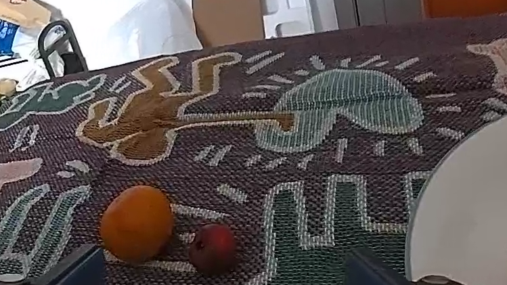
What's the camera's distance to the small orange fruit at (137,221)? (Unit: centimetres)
approx. 25.9 centimetres
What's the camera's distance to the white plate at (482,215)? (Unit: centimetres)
approx. 20.3 centimetres
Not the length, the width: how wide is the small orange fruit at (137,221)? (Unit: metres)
approx. 0.037 metres
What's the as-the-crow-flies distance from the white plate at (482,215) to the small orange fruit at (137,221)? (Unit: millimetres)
approx. 171 millimetres
